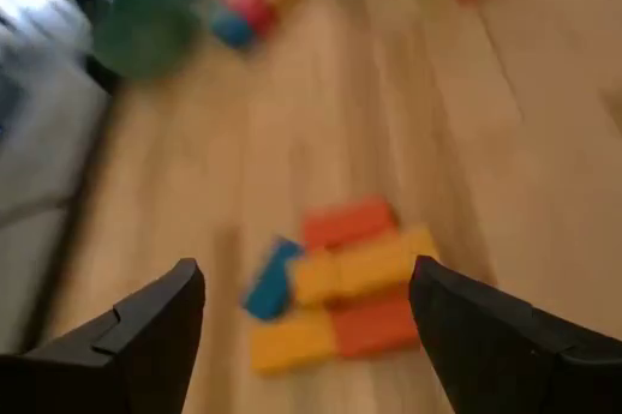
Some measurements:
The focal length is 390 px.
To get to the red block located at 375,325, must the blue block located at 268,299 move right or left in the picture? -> right
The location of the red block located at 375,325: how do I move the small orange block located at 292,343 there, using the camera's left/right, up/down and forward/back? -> right 0.049 m, then up 0.017 m, then back 0.017 m
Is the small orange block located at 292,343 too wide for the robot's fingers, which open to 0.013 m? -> yes
